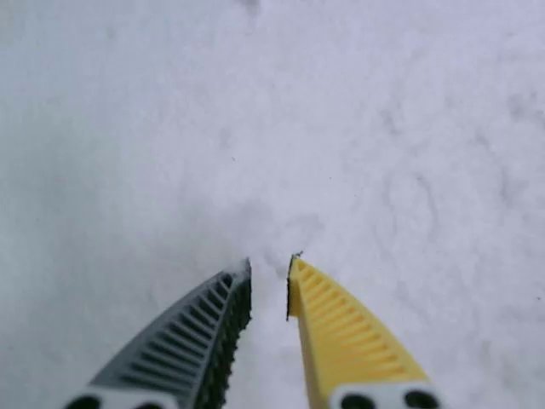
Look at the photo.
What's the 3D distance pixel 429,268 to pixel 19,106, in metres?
0.194 metres
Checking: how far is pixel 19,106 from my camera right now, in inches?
7.0 inches
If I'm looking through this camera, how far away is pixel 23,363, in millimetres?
160 millimetres
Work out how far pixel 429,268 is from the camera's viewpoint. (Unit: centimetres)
14.8 centimetres
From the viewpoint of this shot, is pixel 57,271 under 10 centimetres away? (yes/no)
no
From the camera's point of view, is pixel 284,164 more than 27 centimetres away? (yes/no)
no
